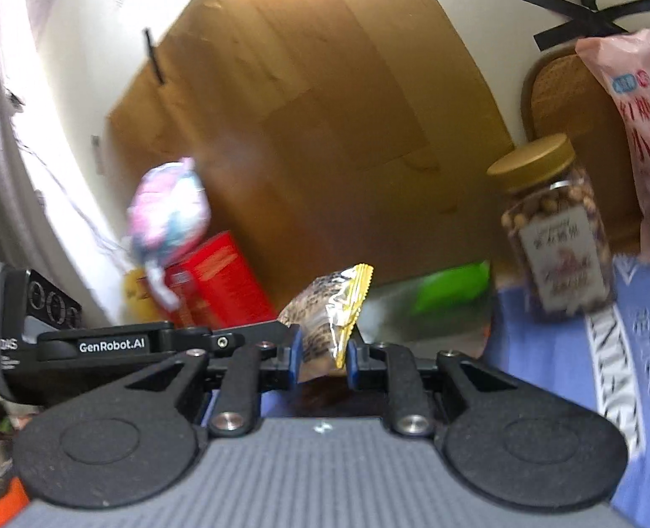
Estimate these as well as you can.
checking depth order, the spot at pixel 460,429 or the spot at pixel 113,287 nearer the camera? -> spot at pixel 460,429
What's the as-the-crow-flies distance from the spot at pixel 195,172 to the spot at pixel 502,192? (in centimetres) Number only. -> 45.8
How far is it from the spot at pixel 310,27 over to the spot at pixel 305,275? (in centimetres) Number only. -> 35.5
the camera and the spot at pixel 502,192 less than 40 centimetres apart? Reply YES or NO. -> YES
